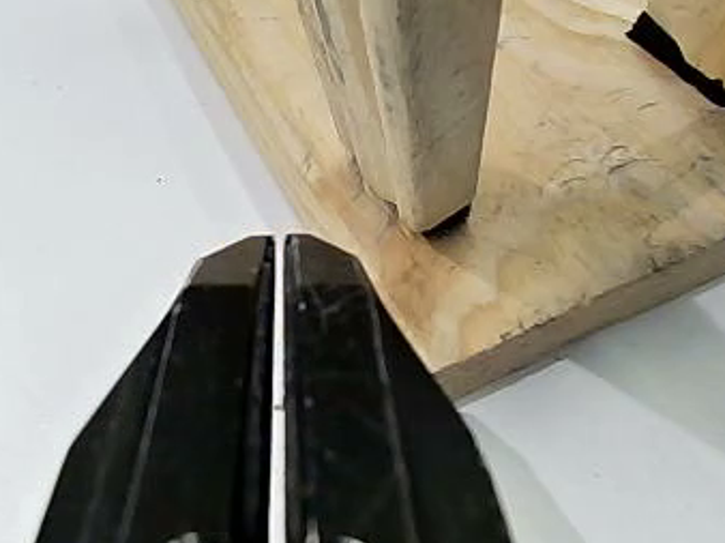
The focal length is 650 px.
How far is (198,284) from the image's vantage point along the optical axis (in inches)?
3.00

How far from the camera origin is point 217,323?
0.229 ft

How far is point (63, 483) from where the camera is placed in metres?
0.065

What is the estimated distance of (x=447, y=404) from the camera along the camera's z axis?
0.067 meters

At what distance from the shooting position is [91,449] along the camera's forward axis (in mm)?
64
